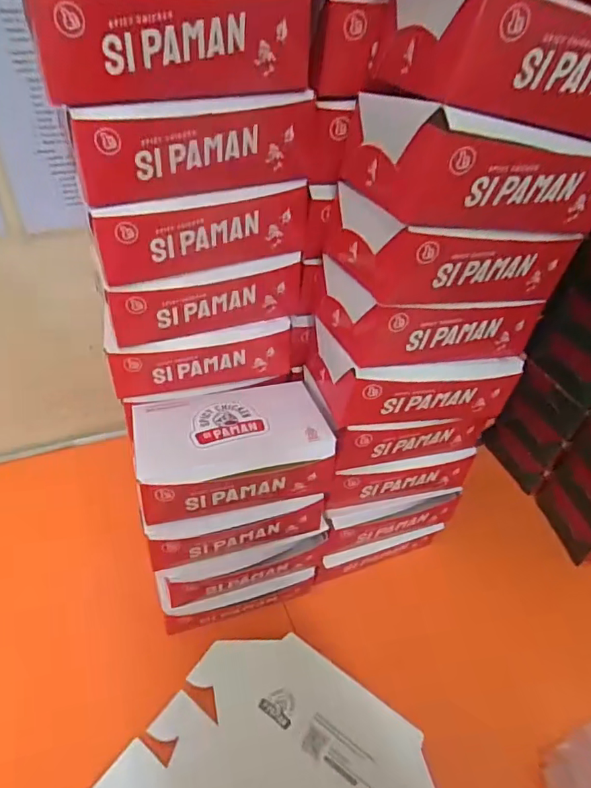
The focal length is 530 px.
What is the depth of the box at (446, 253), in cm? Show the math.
Edge pixels: (326, 232), (556, 284)
True size ≈ 19.9 cm
Size in pixels = √((556 − 326)² + (284 − 232)²) = 236 px
Depth = focal length × true size ÷ size in pixels = 530 × 19.9 ÷ 236 = 44.7 cm
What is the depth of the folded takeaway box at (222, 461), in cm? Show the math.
Edge pixels: (134, 470), (334, 435)
True size ≈ 19.6 cm
Size in pixels = √((334 − 134)² + (470 − 435)²) = 203 px
Depth = focal length × true size ÷ size in pixels = 530 × 19.6 ÷ 203 = 51.2 cm
